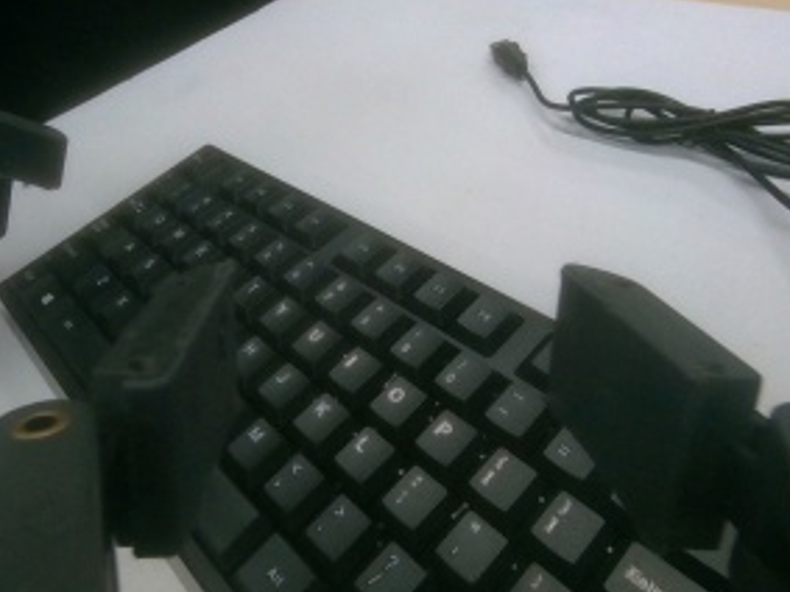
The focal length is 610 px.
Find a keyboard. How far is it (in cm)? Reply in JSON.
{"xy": [408, 484], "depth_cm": 16.2}
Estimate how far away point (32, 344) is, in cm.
24.6
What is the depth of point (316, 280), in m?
0.226
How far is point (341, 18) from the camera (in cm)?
46.2
